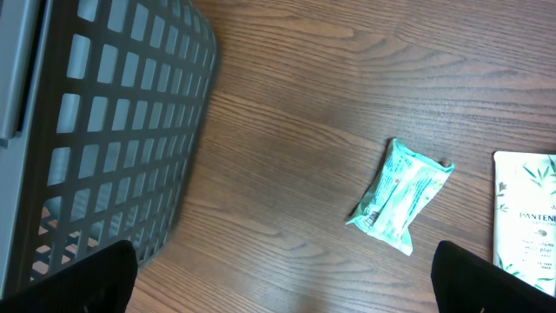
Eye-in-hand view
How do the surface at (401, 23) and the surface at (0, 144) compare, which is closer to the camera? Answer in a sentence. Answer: I'd say the surface at (0, 144).
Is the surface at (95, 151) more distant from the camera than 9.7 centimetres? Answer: Yes.
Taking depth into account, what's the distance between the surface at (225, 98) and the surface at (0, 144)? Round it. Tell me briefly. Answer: Around 28 centimetres.
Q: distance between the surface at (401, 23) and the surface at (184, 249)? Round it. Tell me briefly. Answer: ~44 centimetres
